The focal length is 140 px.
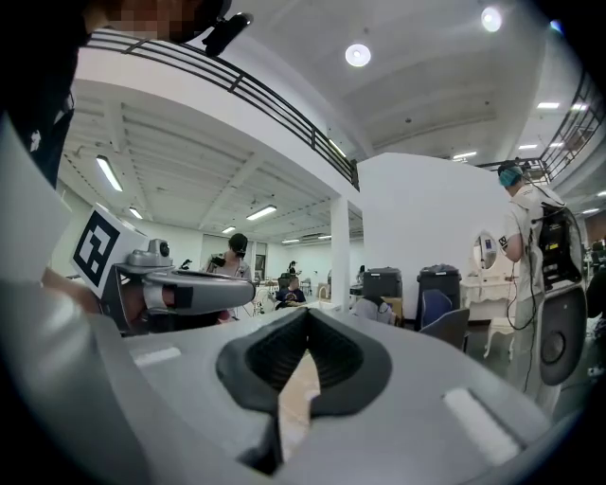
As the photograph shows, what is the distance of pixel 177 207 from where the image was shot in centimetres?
324.2

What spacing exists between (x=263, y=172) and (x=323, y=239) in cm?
434.7

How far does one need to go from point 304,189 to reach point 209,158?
70.78 inches

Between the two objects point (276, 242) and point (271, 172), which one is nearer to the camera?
point (271, 172)

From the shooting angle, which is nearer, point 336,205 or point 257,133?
point 257,133

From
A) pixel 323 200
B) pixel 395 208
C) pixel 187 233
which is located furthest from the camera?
pixel 187 233

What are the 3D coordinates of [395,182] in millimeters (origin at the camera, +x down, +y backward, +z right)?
(-1210, -2698, 1939)

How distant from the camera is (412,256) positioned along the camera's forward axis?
7.545 ft

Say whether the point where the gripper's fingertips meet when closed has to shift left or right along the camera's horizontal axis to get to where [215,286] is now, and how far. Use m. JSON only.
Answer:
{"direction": "left", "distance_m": 0.077}

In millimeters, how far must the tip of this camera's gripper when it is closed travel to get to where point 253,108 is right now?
2050

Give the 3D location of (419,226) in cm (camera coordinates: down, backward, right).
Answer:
(-21.0, -227.7, 214.9)

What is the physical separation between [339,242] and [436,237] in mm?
1806

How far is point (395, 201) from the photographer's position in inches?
104.83

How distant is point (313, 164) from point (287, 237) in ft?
15.735

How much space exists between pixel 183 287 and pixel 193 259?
6729 millimetres

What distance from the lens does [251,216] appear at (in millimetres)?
3433

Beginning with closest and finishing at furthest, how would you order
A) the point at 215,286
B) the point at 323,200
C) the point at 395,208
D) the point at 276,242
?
the point at 215,286 < the point at 395,208 < the point at 323,200 < the point at 276,242

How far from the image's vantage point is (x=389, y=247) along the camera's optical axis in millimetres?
2620

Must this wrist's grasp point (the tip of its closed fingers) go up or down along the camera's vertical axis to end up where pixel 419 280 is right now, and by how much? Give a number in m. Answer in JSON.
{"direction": "down", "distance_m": 0.547}

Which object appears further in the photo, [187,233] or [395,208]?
[187,233]

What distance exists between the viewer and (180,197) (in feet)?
8.942

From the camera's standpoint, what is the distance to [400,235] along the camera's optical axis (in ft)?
8.256

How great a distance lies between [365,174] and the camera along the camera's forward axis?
3220 millimetres

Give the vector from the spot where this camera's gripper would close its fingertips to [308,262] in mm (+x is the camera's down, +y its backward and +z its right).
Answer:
(1142, -6685, 115)

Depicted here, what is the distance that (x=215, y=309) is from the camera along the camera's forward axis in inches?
4.45

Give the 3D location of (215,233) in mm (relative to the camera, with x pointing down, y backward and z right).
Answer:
(-199, -5677, -3985)

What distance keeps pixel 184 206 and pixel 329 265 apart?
5673 millimetres
